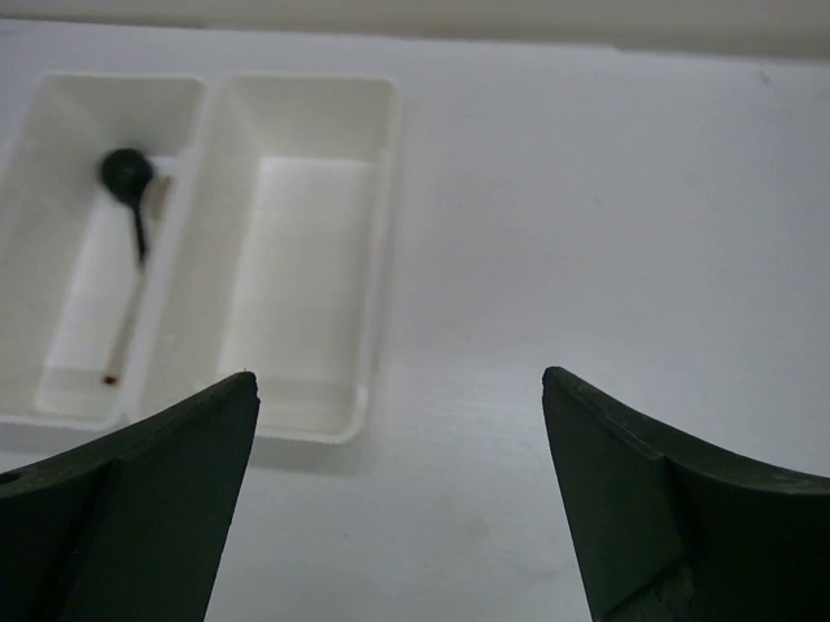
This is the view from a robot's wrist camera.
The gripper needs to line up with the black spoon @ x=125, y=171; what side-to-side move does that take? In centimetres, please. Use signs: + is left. +24.4
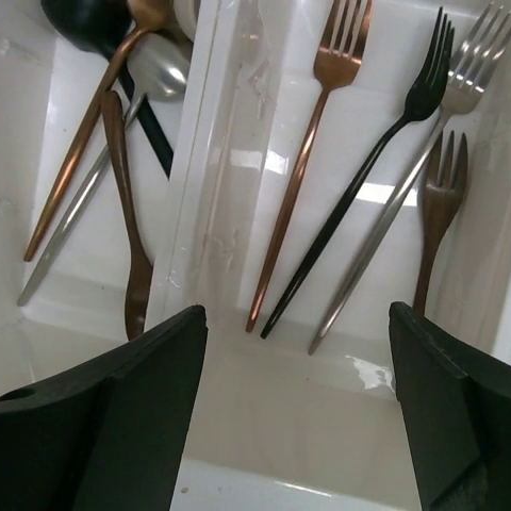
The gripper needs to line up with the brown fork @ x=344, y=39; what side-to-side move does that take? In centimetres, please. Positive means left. -2.5
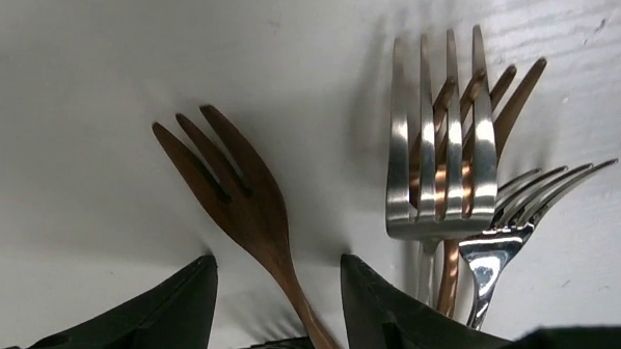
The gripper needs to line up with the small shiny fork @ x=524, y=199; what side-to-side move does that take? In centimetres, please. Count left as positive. -8.0
